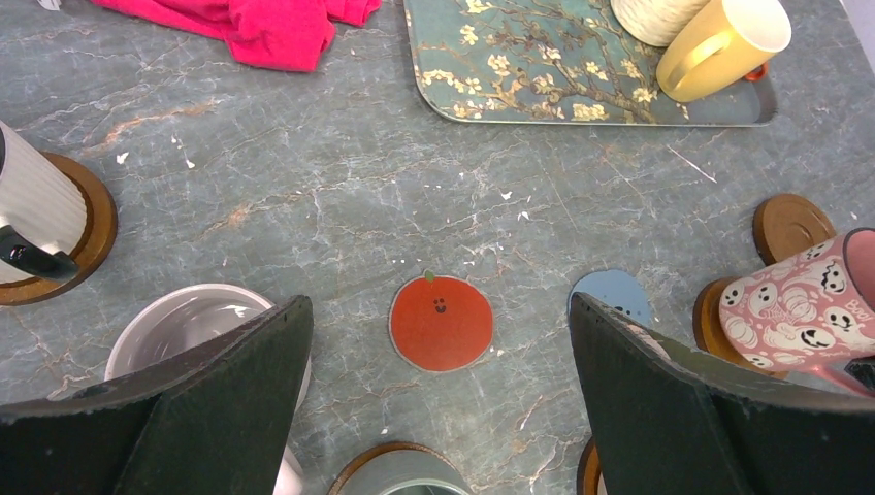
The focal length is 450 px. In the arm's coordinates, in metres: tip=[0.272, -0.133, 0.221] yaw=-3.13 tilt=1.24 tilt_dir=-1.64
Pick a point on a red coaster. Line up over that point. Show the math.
Red coaster: at (442, 311)
Going straight down, the gripper lands at: (373, 363)
Error right in the picture ≈ 0.054 m
Error up in the picture ≈ 0.042 m
Picture right, in the arm's axes = (cos(yaw), sin(yaw)) = (cos(-3.13), sin(-3.13)) = (-1.000, -0.012)
Picture up, in the arm's axes = (-sin(yaw), cos(yaw)) = (0.012, -1.000)
Move = error right · picture right + error up · picture up = 0.054 · (-1.000, -0.012) + 0.042 · (0.012, -1.000) = (-0.053, -0.043) m
Target = tip + move = (0.272, -0.133) + (-0.053, -0.043) = (0.219, -0.176) m
Length of the move = √((-0.053)² + (-0.043)²) = 0.068 m
Lined up already (within 0.02 m)? 0.068 ≥ 0.02, so no
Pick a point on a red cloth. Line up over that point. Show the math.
Red cloth: at (274, 33)
Going straight down, the gripper lands at: (373, 363)
Error right in the picture ≈ -0.098 m
Error up in the picture ≈ 0.258 m
Picture right, in the arm's axes = (cos(yaw), sin(yaw)) = (cos(-3.13), sin(-3.13)) = (-1.000, -0.012)
Picture up, in the arm's axes = (-sin(yaw), cos(yaw)) = (0.012, -1.000)
Move = error right · picture right + error up · picture up = -0.098 · (-1.000, -0.012) + 0.258 · (0.012, -1.000) = (0.101, -0.257) m
Target = tip + move = (0.272, -0.133) + (0.101, -0.257) = (0.373, -0.390) m
Length of the move = √(0.101² + (-0.257)²) = 0.276 m
Lined up already (within 0.02 m)? 0.276 ≥ 0.02, so no
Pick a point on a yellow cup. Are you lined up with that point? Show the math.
Yellow cup: at (734, 36)
Going straight down, the gripper lands at: (373, 363)
Error right in the picture ≈ 0.301 m
Error up in the picture ≈ 0.286 m
Picture right, in the arm's axes = (cos(yaw), sin(yaw)) = (cos(-3.13), sin(-3.13)) = (-1.000, -0.012)
Picture up, in the arm's axes = (-sin(yaw), cos(yaw)) = (0.012, -1.000)
Move = error right · picture right + error up · picture up = 0.301 · (-1.000, -0.012) + 0.286 · (0.012, -1.000) = (-0.298, -0.290) m
Target = tip + move = (0.272, -0.133) + (-0.298, -0.290) = (-0.026, -0.423) m
Length of the move = √((-0.298)² + (-0.290)²) = 0.416 m
Lined up (within 0.02 m)? 0.416 ≥ 0.02, so no
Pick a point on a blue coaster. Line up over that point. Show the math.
Blue coaster: at (612, 286)
Going straight down, the gripper lands at: (373, 363)
Error right in the picture ≈ 0.218 m
Error up in the picture ≈ 0.073 m
Picture right, in the arm's axes = (cos(yaw), sin(yaw)) = (cos(-3.13), sin(-3.13)) = (-1.000, -0.012)
Picture up, in the arm's axes = (-sin(yaw), cos(yaw)) = (0.012, -1.000)
Move = error right · picture right + error up · picture up = 0.218 · (-1.000, -0.012) + 0.073 · (0.012, -1.000) = (-0.217, -0.076) m
Target = tip + move = (0.272, -0.133) + (-0.217, -0.076) = (0.055, -0.209) m
Length of the move = √((-0.217)² + (-0.076)²) = 0.230 m
Lined up already (within 0.02 m)? 0.230 ≥ 0.02, so no
